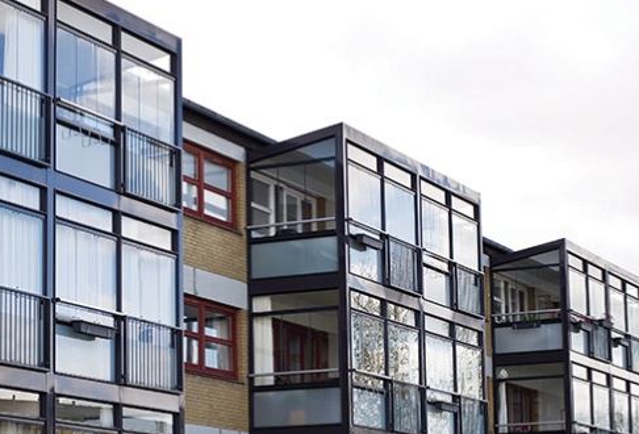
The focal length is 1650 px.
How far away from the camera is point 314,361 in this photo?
31.9m

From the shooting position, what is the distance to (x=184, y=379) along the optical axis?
2767 centimetres

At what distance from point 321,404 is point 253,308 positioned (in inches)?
87.6

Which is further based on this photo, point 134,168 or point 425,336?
point 425,336

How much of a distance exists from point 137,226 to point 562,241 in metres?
18.9

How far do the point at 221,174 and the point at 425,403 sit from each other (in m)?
6.27

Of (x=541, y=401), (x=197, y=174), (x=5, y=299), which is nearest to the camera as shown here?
(x=5, y=299)

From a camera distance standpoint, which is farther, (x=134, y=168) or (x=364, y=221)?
(x=364, y=221)

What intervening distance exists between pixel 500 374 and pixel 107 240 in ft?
62.7

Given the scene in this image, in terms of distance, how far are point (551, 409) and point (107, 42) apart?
70.2ft

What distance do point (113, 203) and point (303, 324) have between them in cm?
871

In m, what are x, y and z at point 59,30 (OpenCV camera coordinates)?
(-3.60, -2.58, 22.88)

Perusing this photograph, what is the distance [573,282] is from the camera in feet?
136

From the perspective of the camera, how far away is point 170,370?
80.5ft

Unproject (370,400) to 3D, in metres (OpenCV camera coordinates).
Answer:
(0.94, 3.39, 30.53)

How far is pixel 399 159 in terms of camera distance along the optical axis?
32.9 meters

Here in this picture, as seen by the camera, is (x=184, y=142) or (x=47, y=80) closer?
(x=47, y=80)

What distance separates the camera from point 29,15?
72.9ft

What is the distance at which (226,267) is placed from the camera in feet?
98.7

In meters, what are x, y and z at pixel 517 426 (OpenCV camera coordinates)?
(4.89, 5.19, 40.95)

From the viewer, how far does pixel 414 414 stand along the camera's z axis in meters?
32.2

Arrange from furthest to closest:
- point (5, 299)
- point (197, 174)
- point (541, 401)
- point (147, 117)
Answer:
point (541, 401) → point (197, 174) → point (147, 117) → point (5, 299)

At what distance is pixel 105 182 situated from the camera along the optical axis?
23.5 m
